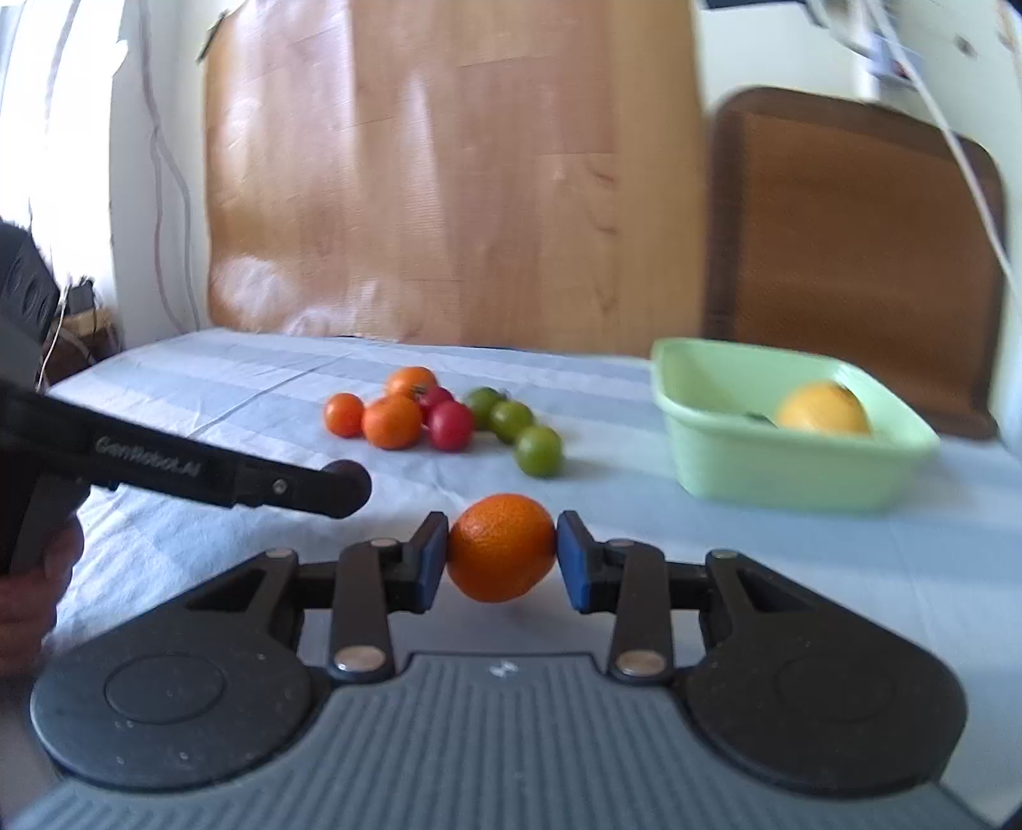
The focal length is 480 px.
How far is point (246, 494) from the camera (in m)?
0.12
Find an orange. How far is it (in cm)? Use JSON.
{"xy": [501, 555], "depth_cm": 12.5}
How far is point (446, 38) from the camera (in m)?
0.43
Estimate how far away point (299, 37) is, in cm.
47.8
